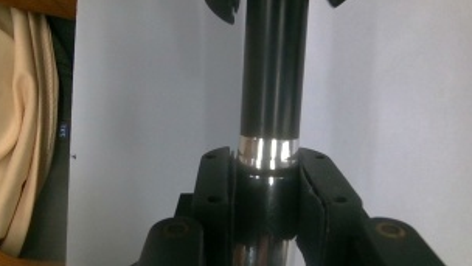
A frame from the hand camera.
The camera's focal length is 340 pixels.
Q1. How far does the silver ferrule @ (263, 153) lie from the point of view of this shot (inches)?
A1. about 3.0 in

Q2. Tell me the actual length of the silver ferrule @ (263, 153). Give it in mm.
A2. about 13 mm

